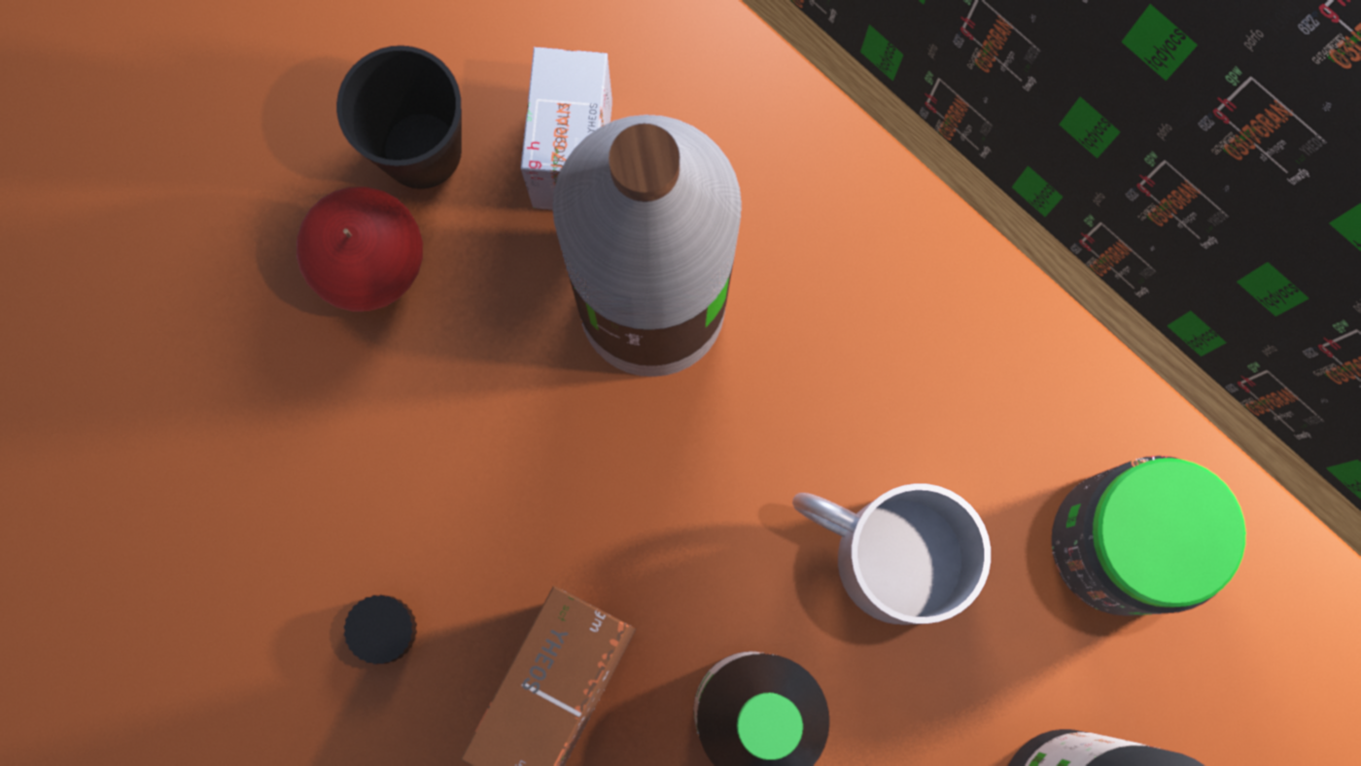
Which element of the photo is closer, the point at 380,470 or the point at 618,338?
the point at 618,338

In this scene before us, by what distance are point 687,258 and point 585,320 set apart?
0.176 m

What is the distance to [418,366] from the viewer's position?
1.001 m

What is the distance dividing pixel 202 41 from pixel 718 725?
1.758 feet

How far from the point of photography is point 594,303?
830 mm

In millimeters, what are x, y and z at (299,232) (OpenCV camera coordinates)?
(-219, -87, 962)

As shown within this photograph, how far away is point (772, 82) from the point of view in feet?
3.377

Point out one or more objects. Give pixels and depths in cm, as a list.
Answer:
- mug [907, 552]: 98.2 cm
- bottle [648, 240]: 73.9 cm

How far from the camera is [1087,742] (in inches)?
34.37

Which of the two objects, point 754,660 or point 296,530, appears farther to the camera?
point 296,530

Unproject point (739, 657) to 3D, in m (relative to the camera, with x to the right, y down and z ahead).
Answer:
(0.030, 0.141, 0.856)

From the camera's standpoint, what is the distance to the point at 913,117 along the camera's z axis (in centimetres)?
196.2

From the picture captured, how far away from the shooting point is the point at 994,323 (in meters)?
1.007

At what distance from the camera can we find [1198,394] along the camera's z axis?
1914 millimetres

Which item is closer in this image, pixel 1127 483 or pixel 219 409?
pixel 1127 483

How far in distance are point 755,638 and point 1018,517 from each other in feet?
0.562

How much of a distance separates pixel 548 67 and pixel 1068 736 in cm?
47.1

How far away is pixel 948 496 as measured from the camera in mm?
913
